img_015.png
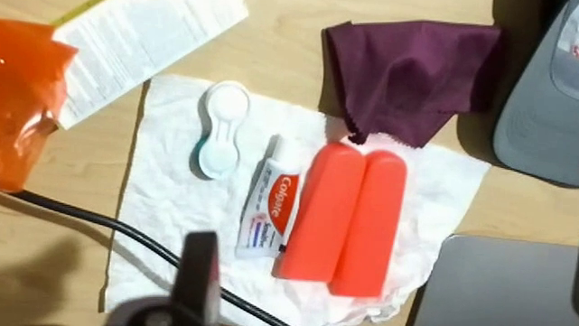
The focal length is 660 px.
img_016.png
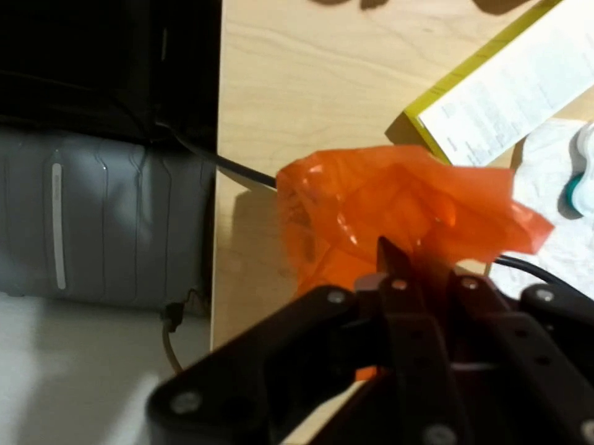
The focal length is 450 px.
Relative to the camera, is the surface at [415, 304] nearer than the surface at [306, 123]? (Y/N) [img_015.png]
N
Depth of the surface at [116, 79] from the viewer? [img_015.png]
38.8 centimetres
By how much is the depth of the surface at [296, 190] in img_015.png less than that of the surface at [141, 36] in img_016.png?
31.2 centimetres
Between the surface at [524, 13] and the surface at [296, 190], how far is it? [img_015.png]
21.4 centimetres
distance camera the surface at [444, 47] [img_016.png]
27.5 centimetres
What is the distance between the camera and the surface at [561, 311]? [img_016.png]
11.0 centimetres
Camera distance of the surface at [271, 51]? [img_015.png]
44.6 centimetres
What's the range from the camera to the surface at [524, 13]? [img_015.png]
49.6 centimetres
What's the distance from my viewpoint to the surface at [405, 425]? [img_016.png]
7.0 centimetres
